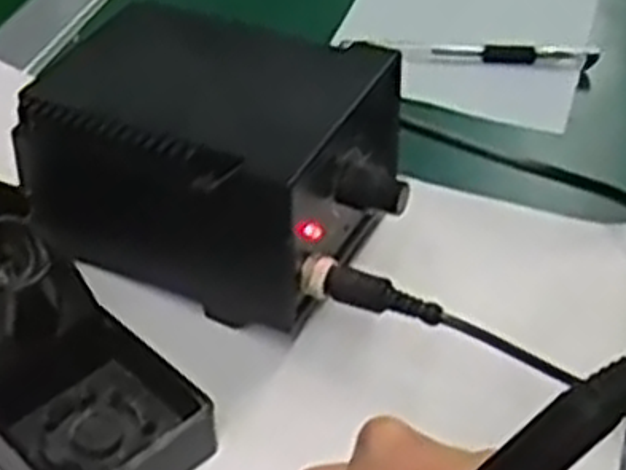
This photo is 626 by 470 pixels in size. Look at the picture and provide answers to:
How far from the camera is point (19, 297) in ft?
1.352

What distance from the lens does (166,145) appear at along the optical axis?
0.444m

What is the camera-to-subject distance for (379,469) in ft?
0.898

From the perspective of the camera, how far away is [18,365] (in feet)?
1.357

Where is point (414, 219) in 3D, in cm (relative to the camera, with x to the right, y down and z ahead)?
(4.9, -0.8, 53.6)

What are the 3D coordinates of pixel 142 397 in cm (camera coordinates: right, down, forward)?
(-6.9, 6.5, 44.2)

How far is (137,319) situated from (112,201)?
5.3 cm

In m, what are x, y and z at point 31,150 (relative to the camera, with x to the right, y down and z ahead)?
(-0.124, -0.037, 0.476)

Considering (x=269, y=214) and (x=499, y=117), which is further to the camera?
(x=499, y=117)

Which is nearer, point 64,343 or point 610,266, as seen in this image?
point 64,343

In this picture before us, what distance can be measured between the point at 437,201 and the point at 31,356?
0.716 ft

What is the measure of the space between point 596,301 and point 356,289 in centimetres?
12.8

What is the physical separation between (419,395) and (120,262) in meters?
0.142

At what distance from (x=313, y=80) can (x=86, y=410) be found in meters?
0.168

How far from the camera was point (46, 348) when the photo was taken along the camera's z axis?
16.61 inches

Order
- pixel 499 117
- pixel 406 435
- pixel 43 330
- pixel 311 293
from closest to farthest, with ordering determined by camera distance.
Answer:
pixel 406 435 < pixel 43 330 < pixel 311 293 < pixel 499 117

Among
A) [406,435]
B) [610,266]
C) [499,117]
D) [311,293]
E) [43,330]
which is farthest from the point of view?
[499,117]

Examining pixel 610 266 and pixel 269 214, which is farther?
pixel 610 266

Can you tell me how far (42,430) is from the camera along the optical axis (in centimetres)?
42.8

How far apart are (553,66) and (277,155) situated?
0.863 feet

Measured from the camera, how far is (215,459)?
43.4 cm

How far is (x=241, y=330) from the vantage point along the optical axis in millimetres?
482

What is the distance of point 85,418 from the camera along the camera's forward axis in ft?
1.419
